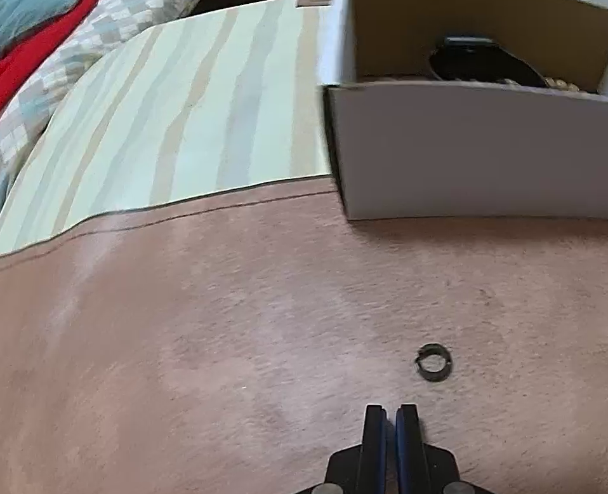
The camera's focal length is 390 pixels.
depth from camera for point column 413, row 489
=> About 6.9 cm
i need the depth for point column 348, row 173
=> About 14.4 cm
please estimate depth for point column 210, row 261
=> About 17.4 cm
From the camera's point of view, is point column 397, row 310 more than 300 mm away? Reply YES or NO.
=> NO
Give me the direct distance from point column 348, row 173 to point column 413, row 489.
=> About 10.9 cm
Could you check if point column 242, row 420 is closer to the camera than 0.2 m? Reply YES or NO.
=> YES
